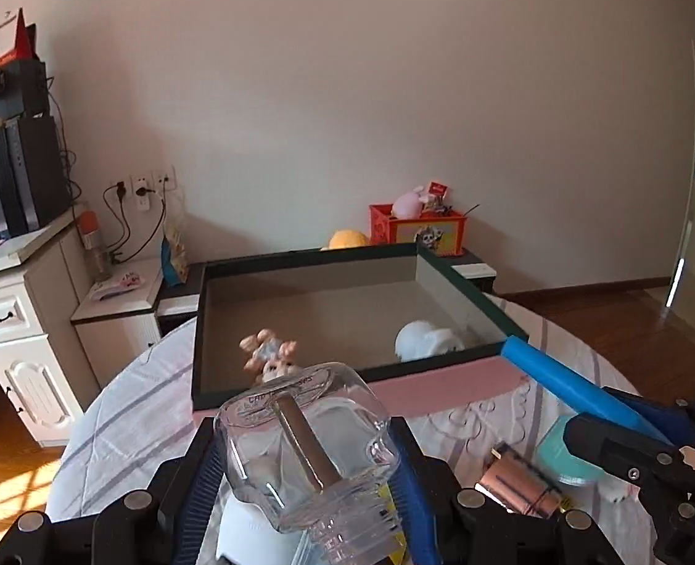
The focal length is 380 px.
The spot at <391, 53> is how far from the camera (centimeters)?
about 127.6 centimeters

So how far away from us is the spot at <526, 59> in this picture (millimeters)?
about 1404 millimeters

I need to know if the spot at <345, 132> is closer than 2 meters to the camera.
yes

